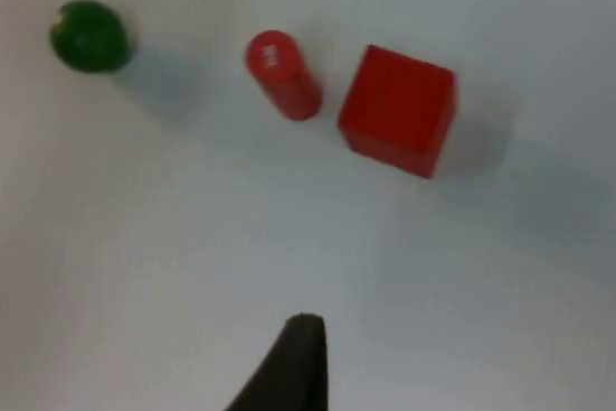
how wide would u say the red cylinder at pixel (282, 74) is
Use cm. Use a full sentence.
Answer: The width of the red cylinder at pixel (282, 74) is 2.6 cm.
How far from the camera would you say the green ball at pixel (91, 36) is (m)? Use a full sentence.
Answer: The green ball at pixel (91, 36) is at a depth of 0.378 m.
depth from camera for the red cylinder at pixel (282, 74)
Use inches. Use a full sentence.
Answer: The camera is separated from the red cylinder at pixel (282, 74) by 13.3 in.
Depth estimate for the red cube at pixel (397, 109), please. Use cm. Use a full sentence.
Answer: In camera coordinates, the red cube at pixel (397, 109) has a depth of 33.7 cm.
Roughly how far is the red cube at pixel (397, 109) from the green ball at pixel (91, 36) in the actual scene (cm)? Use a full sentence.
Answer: The estimated distance from the green ball at pixel (91, 36) to the red cube at pixel (397, 109) is 17.7 cm.
